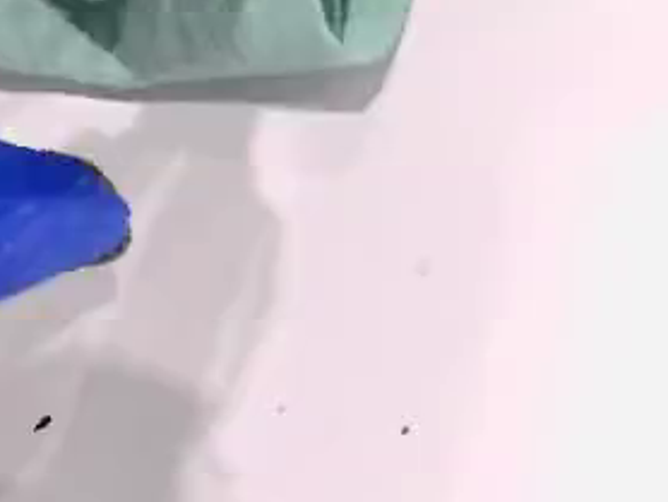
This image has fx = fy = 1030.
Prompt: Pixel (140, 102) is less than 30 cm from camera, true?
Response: Yes.

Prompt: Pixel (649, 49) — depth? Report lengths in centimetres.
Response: About 13.5 cm.

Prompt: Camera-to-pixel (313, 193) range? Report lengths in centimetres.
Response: 14.7 cm or so.

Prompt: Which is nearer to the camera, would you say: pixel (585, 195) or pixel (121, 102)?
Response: Going with pixel (585, 195).

